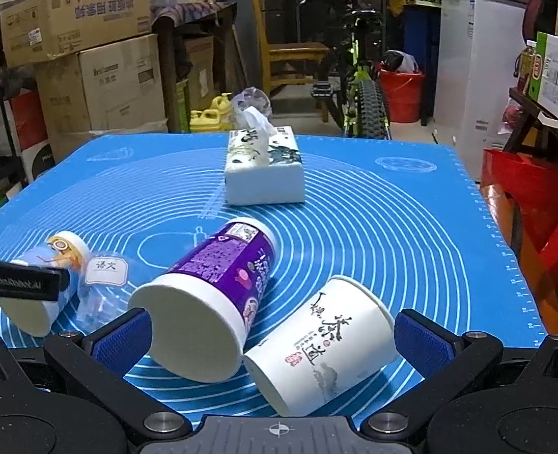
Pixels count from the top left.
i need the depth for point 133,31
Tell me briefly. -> Approximately 3.5ft.
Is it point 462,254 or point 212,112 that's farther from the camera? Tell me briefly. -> That's point 212,112.
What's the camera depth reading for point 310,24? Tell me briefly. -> The camera is 9.3ft from point 310,24.
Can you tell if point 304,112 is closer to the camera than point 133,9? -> no
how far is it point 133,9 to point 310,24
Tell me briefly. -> Estimated: 7.1ft.
